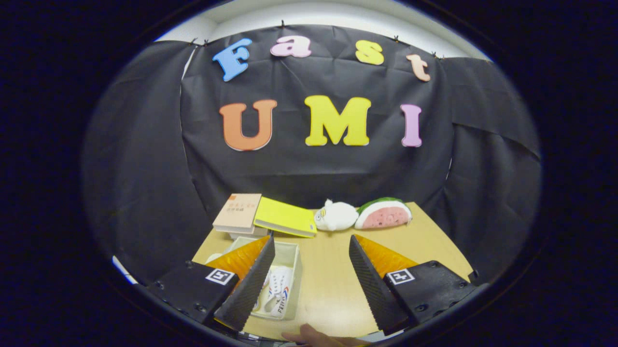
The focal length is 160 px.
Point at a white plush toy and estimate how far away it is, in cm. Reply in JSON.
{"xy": [336, 215], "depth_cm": 61.2}
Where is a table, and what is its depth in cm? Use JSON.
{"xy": [333, 284], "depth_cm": 36.6}
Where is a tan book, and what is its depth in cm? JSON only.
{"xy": [237, 212], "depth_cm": 54.9}
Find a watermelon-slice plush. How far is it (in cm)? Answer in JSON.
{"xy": [384, 213], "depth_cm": 60.6}
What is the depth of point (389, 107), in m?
0.72
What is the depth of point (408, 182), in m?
0.89
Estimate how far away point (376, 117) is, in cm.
74.2
